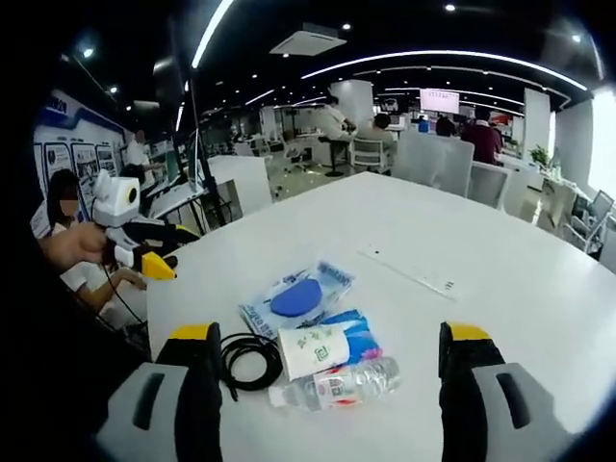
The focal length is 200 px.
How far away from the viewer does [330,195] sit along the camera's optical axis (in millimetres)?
878

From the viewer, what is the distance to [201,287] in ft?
1.474

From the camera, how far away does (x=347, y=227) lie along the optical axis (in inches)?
25.12

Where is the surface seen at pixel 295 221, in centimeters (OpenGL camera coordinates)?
(-10.3, 4.9, -70.2)

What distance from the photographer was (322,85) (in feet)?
15.730

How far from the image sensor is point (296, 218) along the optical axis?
2.392ft

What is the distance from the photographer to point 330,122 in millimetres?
3317

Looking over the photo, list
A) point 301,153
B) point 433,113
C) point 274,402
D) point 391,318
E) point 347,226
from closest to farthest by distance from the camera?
point 274,402 < point 391,318 < point 347,226 < point 433,113 < point 301,153

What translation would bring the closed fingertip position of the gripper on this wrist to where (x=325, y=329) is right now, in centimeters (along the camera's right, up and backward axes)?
(-1.0, -7.0, -12.7)

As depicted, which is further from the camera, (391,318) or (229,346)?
(391,318)

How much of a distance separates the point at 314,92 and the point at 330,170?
3.144m

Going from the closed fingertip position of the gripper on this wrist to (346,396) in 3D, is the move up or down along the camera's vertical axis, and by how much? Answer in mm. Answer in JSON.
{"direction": "down", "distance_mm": 145}

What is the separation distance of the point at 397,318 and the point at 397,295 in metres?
0.057

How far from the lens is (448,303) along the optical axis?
0.352 meters

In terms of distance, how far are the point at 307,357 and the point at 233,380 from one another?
0.156 meters

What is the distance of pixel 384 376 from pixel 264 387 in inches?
7.19

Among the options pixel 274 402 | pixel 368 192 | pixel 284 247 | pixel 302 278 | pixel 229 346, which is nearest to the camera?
pixel 274 402

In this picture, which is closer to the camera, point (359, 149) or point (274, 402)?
point (274, 402)

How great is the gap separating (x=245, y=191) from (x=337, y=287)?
6.574ft

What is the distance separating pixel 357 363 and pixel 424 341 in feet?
0.463

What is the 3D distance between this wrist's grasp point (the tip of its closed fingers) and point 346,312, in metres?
0.235

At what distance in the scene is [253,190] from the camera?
2160 millimetres

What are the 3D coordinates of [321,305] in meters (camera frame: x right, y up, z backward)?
(-0.005, -0.134, -0.379)

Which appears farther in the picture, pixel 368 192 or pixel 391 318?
pixel 368 192

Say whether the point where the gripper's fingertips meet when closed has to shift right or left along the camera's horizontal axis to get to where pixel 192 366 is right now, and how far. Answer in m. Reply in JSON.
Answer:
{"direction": "left", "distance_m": 0.065}

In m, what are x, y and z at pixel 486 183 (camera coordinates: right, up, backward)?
(1.005, 0.328, -0.942)

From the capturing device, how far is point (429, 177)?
1.009 metres
